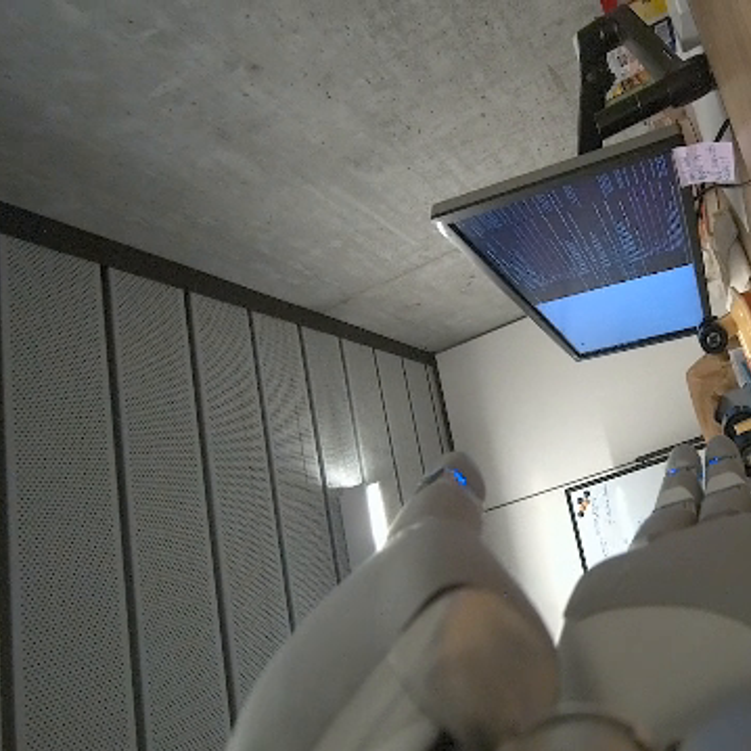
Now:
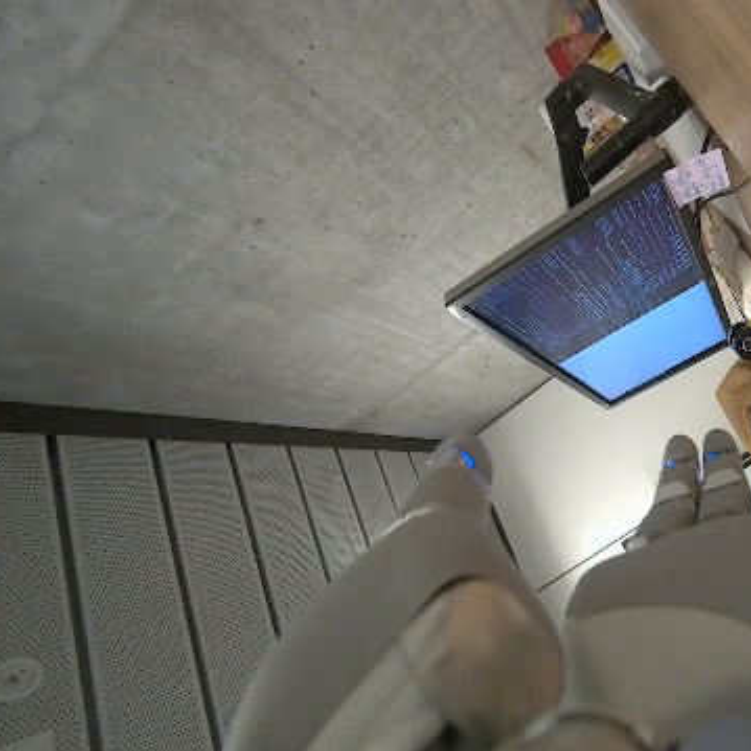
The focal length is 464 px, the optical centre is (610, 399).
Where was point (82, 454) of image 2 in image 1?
[26, 265]
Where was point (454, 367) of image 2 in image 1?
[436, 276]
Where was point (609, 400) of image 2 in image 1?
[580, 353]
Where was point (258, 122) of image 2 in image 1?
out of view
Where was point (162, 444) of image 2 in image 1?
[114, 273]
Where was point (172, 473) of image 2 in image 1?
[121, 308]
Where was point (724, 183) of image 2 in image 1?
[729, 176]
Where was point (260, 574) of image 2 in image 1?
[199, 430]
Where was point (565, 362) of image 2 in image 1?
[543, 306]
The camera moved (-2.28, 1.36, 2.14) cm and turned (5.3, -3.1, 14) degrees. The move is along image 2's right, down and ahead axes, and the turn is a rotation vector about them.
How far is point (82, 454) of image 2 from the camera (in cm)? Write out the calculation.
Match in image 1: (26, 265)
Lens distortion: small, but non-square pixels can throw off triangulation
Estimated depth ≈ 112.3 cm
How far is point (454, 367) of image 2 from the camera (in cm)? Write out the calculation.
Match in image 1: (436, 276)
Lens distortion: small, but non-square pixels can throw off triangulation
Estimated depth ≈ 194.1 cm
